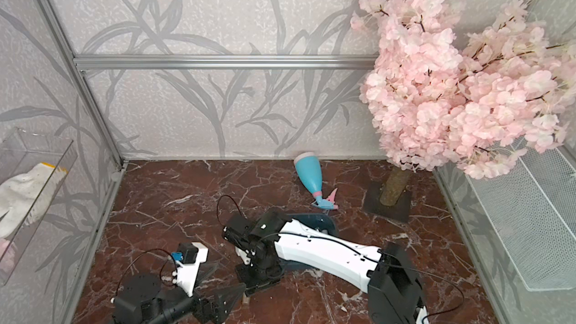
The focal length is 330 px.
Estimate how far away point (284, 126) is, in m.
1.173
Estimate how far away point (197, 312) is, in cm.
61.6
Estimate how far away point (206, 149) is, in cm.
124.8
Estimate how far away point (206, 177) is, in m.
1.184
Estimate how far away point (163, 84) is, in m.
1.038
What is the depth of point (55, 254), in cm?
91.5
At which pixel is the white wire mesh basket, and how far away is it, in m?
(564, 241), 0.612 m
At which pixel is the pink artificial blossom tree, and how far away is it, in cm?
(433, 93), 71.6 cm
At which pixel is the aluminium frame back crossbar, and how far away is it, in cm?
(328, 62), 121.7 cm
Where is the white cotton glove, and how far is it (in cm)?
(17, 200), 68.9 cm
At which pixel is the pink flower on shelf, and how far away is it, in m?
(1, 256), 0.568 m
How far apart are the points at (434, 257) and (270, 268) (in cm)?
55.1
